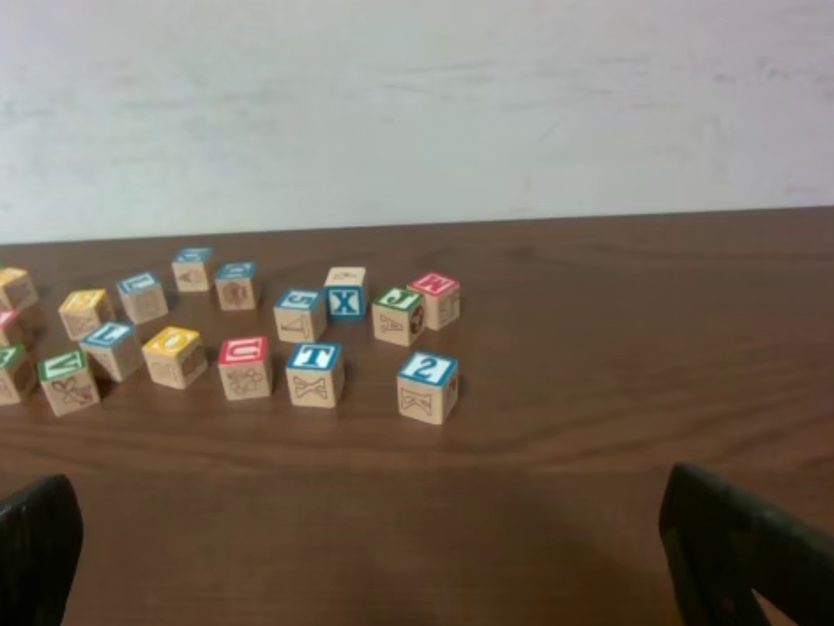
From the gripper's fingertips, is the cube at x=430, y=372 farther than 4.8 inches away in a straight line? yes
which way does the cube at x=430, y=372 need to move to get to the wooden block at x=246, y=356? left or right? left
